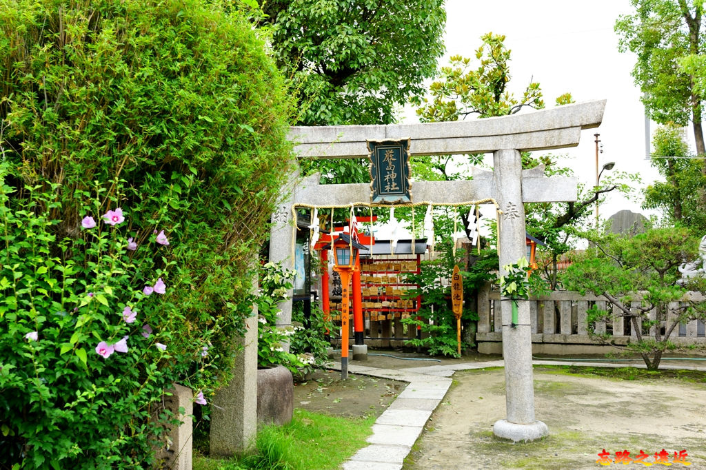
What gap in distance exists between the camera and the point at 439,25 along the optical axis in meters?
12.4

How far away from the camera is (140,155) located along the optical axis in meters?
2.92

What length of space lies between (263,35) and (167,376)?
2.13 metres

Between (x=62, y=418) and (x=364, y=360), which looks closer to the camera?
(x=62, y=418)

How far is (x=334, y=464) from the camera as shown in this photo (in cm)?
500

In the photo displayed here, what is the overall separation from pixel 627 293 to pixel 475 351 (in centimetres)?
389

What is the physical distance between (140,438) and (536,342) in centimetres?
1161

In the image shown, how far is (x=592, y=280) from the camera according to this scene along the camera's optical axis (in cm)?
1053

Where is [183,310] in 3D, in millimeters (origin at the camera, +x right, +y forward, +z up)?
(-907, 3029, -403)

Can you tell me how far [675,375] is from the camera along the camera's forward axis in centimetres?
1016

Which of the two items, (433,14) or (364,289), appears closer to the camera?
(433,14)

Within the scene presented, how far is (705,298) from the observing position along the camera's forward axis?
11516mm

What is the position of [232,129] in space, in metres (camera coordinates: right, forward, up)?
(-0.69, 3.25, 0.61)

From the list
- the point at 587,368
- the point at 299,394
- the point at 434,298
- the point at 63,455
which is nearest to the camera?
the point at 63,455

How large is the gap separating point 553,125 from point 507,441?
11.4ft

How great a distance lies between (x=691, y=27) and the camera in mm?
16750

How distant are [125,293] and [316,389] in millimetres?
6341

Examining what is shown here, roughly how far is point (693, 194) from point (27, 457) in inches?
756

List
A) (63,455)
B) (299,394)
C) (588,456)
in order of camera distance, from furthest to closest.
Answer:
(299,394), (588,456), (63,455)

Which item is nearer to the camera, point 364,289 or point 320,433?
point 320,433

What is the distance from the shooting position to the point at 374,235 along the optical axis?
15.9 meters

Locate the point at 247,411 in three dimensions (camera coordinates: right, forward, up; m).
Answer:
(-0.87, 4.69, -1.46)

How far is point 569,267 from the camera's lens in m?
10.6
